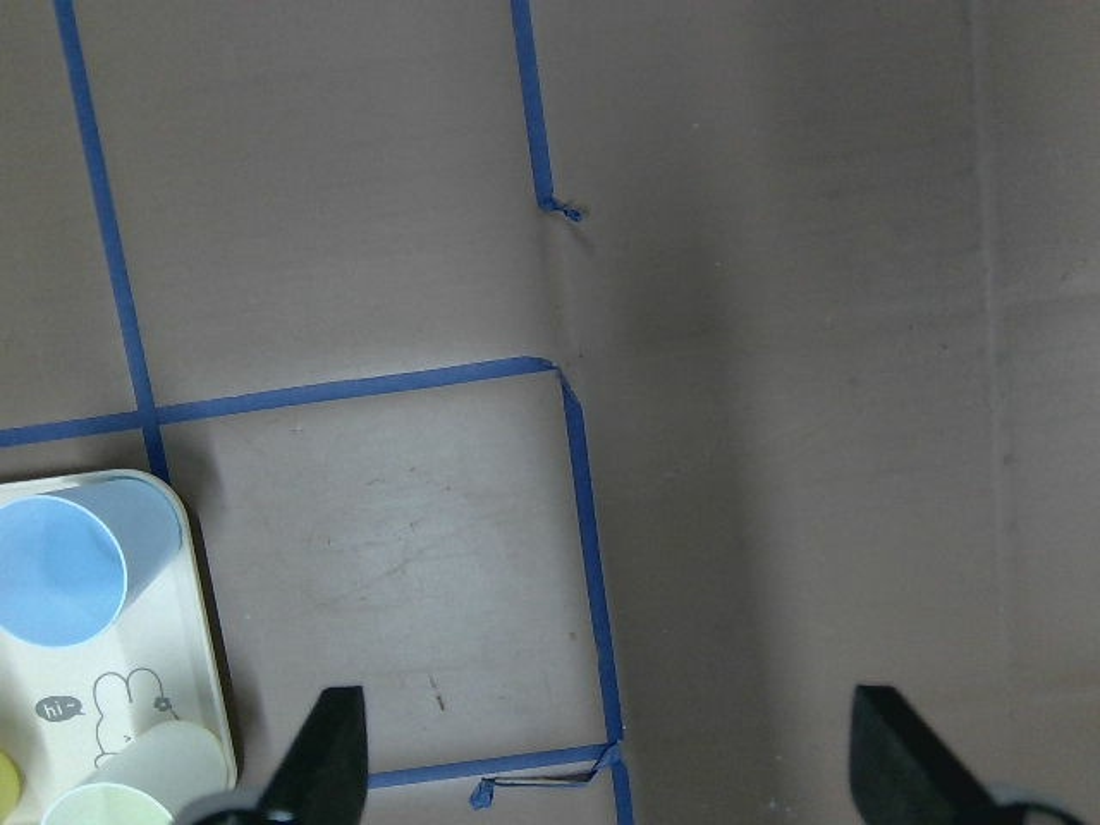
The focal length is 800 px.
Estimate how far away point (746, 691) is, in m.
0.480
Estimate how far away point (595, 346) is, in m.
0.450
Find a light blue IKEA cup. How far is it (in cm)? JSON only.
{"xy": [81, 549], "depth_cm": 45.1}
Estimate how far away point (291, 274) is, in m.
0.444
